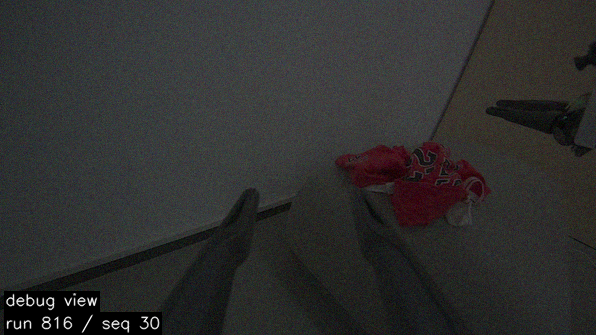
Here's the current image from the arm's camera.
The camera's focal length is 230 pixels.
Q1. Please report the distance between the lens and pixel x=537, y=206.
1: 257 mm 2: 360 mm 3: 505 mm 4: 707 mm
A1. 3

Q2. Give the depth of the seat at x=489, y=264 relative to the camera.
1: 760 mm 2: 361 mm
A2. 2

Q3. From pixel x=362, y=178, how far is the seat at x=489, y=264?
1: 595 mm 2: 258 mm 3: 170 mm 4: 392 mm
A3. 2

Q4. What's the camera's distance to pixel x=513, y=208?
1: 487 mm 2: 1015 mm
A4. 1

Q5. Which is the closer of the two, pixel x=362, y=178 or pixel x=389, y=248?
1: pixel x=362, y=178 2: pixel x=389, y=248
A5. 2

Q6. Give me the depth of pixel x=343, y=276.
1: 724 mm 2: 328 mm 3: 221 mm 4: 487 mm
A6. 4

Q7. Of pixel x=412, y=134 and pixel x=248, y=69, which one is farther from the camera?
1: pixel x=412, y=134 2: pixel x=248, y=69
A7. 1

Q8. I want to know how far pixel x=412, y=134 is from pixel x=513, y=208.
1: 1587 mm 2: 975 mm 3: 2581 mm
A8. 2

